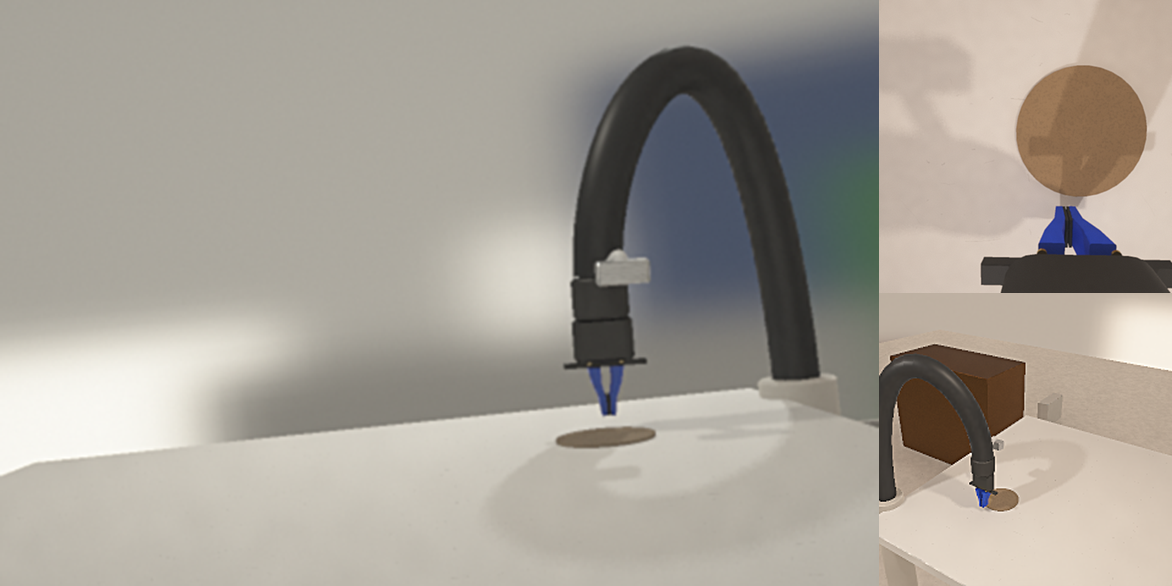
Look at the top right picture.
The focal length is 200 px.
(1) Work out how far the coaster located at (1081, 130) is from the camera's viewpoint.
Solution: ~147 millimetres
(2) Depth of point (883, 73) from the viewer?
Solution: ~157 millimetres
(3) What's the spatial distance between point (1046, 131) and the coaster located at (1081, 130)?
Solution: ~27 millimetres
(4) Q: distance between point (968, 95) and point (957, 217)?
Solution: ~100 millimetres
(5) What's the distance between point (945, 285) and point (1029, 214)?
Solution: ~98 millimetres
